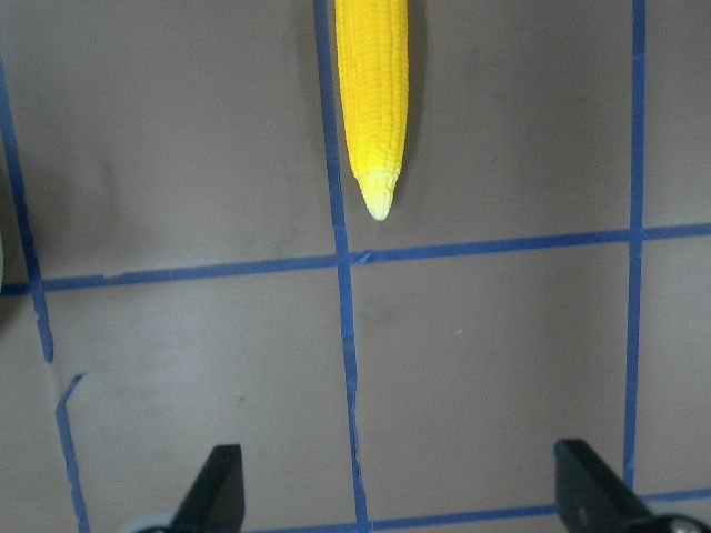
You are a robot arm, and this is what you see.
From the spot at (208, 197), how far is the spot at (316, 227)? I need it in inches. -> 3.4in
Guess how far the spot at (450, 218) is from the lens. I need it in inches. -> 16.1in
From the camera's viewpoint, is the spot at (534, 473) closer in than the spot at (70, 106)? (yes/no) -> no
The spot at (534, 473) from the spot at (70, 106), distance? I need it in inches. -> 19.1in
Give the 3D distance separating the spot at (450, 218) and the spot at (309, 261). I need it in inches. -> 4.6in
